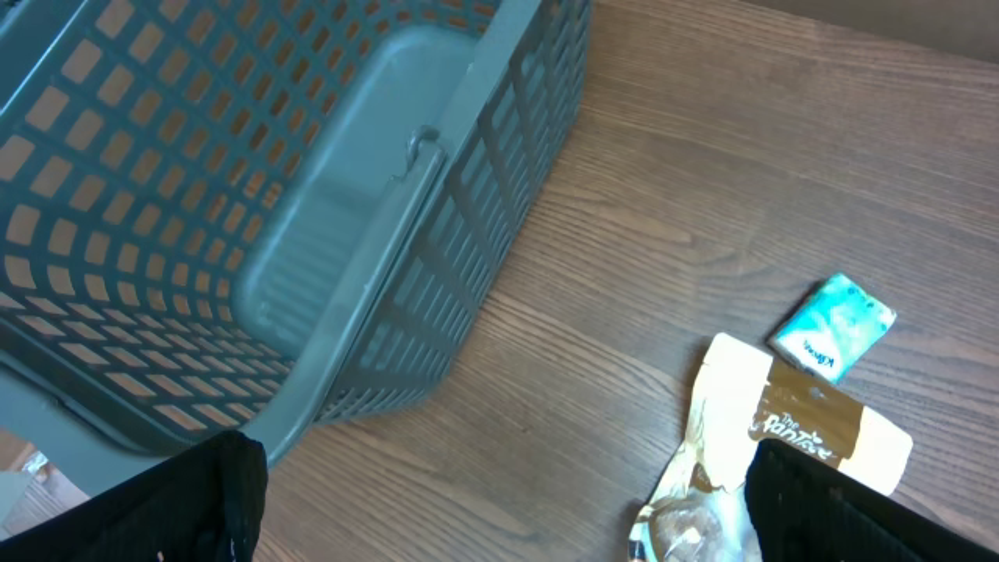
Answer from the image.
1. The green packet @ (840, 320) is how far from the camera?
Looking through the camera, the green packet @ (840, 320) is about 37.8 cm away.
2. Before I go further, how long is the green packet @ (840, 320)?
The true length of the green packet @ (840, 320), not its pixel size, is 7.6 cm.
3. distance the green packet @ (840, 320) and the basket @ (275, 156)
A string stretched from the green packet @ (840, 320) to the basket @ (275, 156) would measure 49.5 cm.
